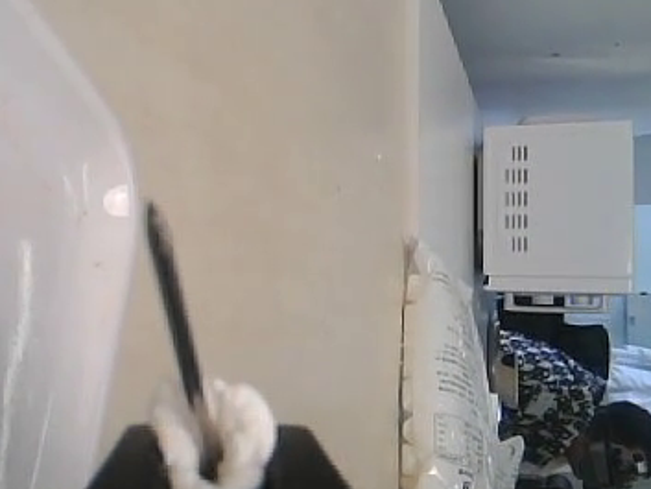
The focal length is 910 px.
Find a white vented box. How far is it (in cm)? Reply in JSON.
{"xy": [556, 194], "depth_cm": 154.6}
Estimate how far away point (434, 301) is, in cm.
85.5
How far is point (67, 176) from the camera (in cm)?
25.9
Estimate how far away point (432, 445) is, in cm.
79.0
